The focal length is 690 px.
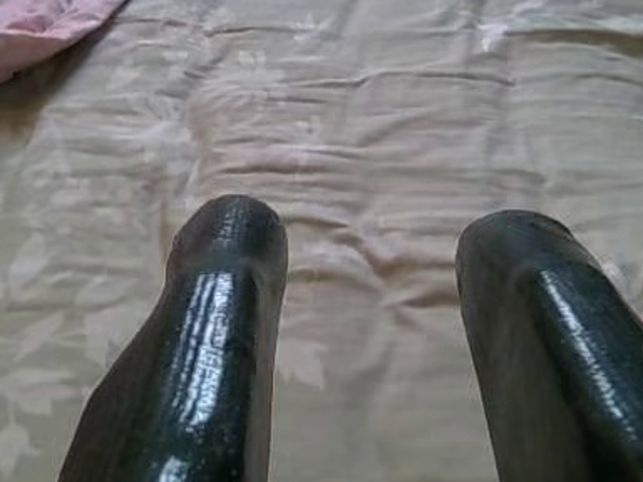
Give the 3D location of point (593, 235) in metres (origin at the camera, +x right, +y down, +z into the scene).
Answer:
(0.205, -0.004, 0.509)

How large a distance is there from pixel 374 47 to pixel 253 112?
0.158 meters

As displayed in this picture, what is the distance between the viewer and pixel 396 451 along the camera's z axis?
1.289 ft

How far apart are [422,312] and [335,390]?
0.085 m

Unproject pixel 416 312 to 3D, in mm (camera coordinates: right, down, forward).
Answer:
(63, 48, 459)

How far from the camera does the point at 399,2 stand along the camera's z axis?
0.728 meters

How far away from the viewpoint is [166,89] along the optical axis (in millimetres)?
614

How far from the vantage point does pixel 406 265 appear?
0.486 metres

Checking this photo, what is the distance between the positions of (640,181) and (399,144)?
0.658ft

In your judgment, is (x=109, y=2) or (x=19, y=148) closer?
(x=19, y=148)

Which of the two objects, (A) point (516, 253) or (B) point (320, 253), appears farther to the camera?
(B) point (320, 253)

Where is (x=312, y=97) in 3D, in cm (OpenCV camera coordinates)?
(-1.0, -13.2, 61.6)

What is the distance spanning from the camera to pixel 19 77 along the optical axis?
0.608 metres

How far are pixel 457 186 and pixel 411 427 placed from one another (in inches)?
8.45

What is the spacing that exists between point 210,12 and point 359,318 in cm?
41.2

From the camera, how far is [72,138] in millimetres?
563

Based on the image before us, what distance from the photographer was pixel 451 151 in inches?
22.53

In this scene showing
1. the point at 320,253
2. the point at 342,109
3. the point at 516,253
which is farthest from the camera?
the point at 342,109

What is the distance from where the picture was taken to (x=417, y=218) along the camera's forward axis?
20.40 inches

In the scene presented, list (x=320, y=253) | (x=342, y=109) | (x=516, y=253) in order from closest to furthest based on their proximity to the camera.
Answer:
(x=516, y=253) → (x=320, y=253) → (x=342, y=109)

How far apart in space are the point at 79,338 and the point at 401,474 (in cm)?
21.6

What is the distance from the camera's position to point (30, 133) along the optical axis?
56.4cm
